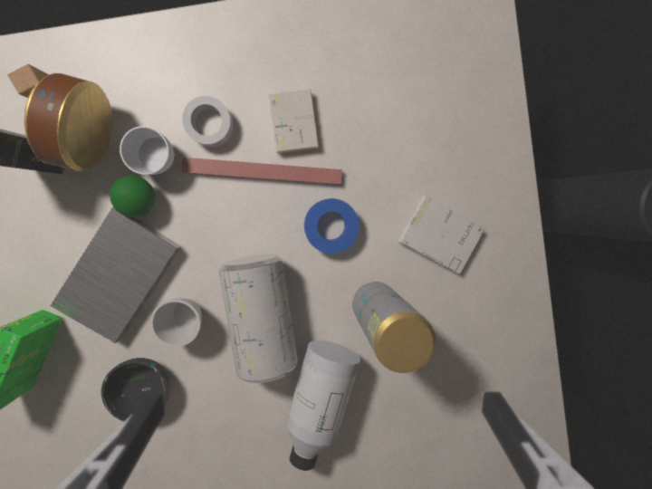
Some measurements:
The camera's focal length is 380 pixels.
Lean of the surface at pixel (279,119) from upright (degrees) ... 90 deg
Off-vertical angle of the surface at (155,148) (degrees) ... 90 deg
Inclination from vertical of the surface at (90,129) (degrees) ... 0 deg
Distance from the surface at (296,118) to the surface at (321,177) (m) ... 0.068 metres
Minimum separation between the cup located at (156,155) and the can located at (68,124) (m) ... 0.026 metres
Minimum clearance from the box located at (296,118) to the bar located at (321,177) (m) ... 0.013 metres
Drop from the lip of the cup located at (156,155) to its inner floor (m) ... 0.031 metres
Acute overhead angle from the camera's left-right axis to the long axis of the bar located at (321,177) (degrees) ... 4 deg
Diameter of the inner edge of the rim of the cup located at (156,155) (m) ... 0.044 metres
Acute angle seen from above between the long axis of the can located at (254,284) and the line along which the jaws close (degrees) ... 82 deg
